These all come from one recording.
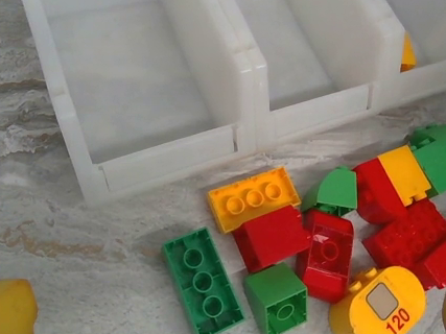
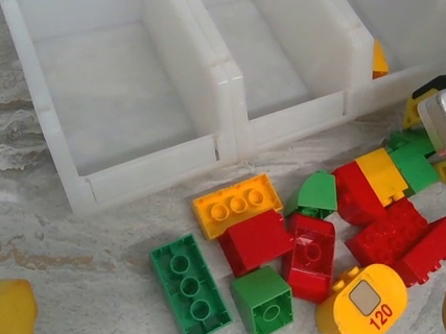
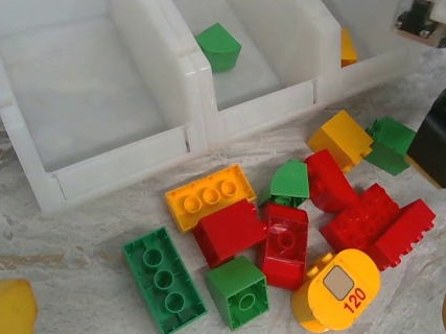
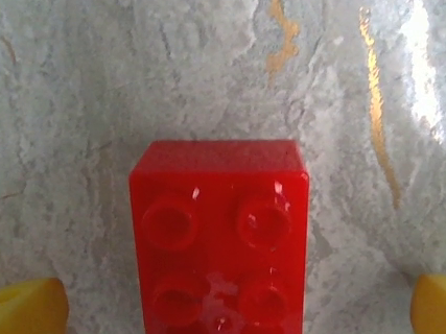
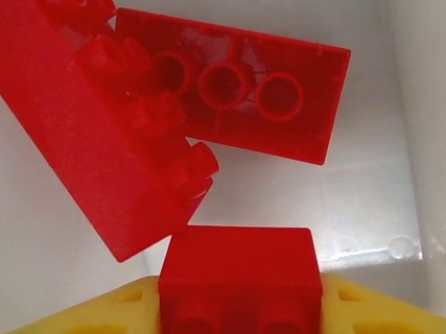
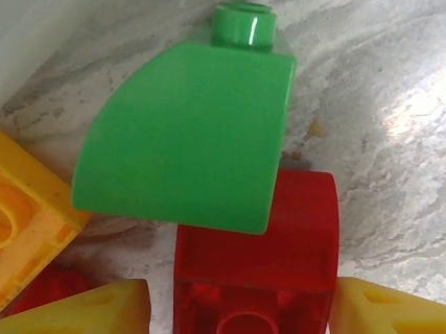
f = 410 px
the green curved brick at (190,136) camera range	0.060 m.
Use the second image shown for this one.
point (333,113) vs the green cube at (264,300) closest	The green cube at (264,300).
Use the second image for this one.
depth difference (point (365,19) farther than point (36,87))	0.198 m.
